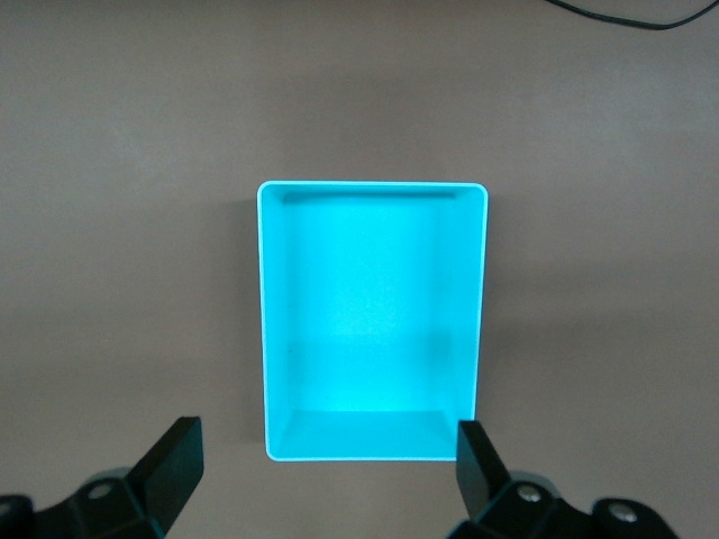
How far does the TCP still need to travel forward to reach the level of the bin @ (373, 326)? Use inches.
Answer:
15.7
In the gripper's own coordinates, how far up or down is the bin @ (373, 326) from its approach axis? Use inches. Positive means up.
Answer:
-2.3
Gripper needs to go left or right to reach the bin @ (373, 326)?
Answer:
right
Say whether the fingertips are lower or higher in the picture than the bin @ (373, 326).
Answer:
lower
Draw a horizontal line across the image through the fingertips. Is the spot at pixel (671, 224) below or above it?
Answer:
above
